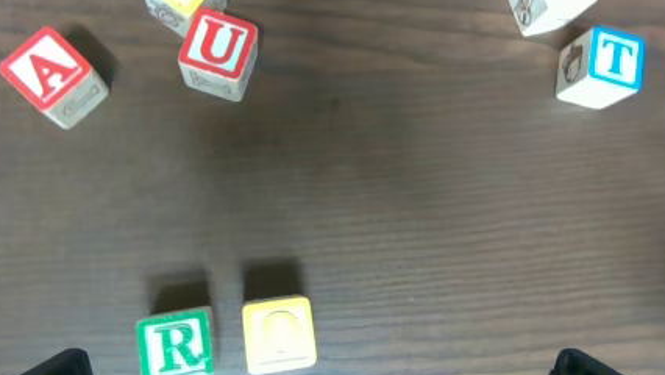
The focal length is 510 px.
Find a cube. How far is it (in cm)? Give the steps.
Position in the image: (49, 72)
Edge pixels: (31, 103), (79, 54)
Size in the image = √((79 − 31)² + (103 − 54)²) = 69 px
True size ≈ 3.0 cm
Depth = focal length × true size ÷ size in the image = 510 × 3.0 ÷ 69 = 22.2 cm
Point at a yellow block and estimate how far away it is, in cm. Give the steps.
Position in the image: (280, 346)
Edge pixels: (273, 300), (283, 370)
Size in the image = √((283 − 273)² + (370 − 300)²) = 71 px
True size ≈ 3.0 cm
Depth = focal length × true size ÷ size in the image = 510 × 3.0 ÷ 71 = 21.5 cm
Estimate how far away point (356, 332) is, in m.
0.256
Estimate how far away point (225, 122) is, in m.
0.263
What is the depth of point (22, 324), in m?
0.236
